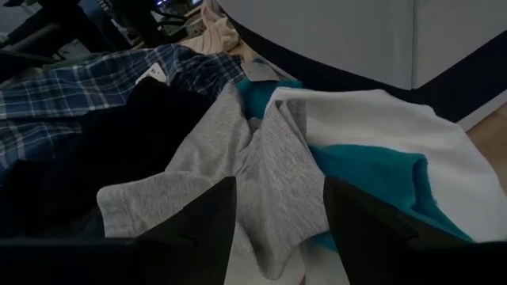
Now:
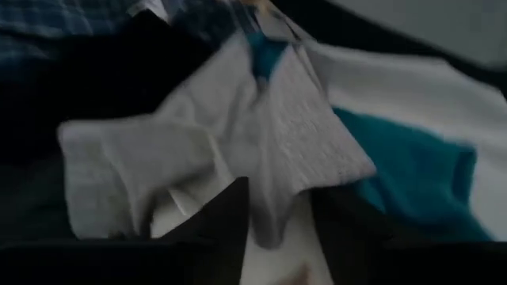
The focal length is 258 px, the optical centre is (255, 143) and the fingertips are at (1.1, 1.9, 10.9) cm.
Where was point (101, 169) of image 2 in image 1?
[130, 220]
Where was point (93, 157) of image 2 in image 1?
[122, 211]
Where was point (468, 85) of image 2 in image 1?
[404, 104]
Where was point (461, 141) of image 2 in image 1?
[412, 150]
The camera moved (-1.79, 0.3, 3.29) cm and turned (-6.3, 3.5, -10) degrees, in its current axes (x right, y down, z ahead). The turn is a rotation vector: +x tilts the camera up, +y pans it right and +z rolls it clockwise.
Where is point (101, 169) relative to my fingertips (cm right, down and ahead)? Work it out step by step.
In image 1: (130, 220)
Lens distortion: small
With the camera's turn undone = (130, 220) rotated by (6.3, -3.5, 10) degrees = (104, 168)
Shift in x = 104 - 101 = 3 px, too small to triangulate
Depth ≈ 13.4 cm
Right of the camera = (x - centre x) × depth / focal length = (101 - 255) × 13.4 / 258 = -8.0 cm
Down from the camera = (y - centre y) × depth / focal length = (169 - 143) × 13.4 / 258 = 1.4 cm
Offset = (right, down, depth) - fingertips = (-8.0, 1.4, 13.4) - (1.1, 1.9, 10.9) = (-9.1, -0.5, 2.5) cm
Is that point where the fingertips would close? no
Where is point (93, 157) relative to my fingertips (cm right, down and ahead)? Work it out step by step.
In image 1: (122, 211)
Lens distortion: small
With the camera's turn undone = (122, 211) rotated by (6.3, -3.5, 10) degrees = (96, 158)
Shift in x = 96 - 93 = 3 px, too small to triangulate
Depth ≈ 13.4 cm
Right of the camera ≈ -8.6 cm
Down from the camera ≈ 0.7 cm
Offset = (right, down, depth) - fingertips = (-8.6, 0.7, 13.4) - (1.1, 1.9, 10.9) = (-9.7, -1.2, 2.5) cm
Is that point where the fingertips would close? no
